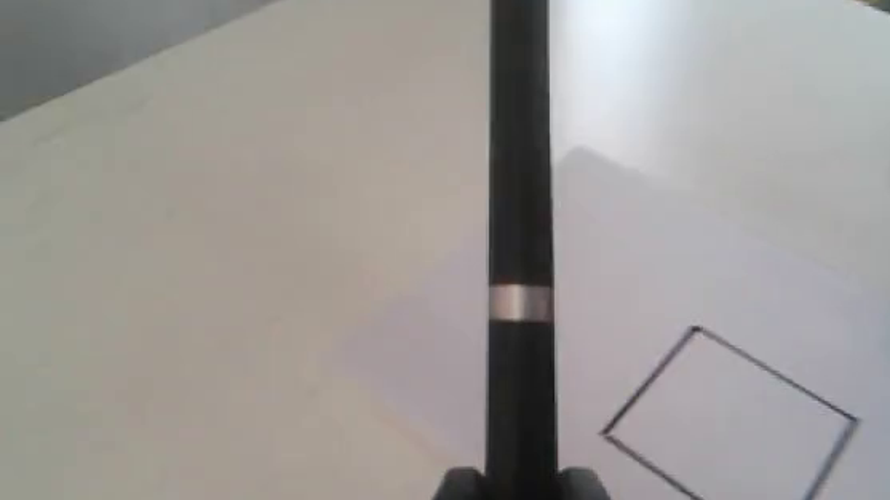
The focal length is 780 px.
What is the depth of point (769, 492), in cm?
32.6
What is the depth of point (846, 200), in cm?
45.2
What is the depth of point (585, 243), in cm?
42.3
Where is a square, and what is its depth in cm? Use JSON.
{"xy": [740, 438], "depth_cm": 34.3}
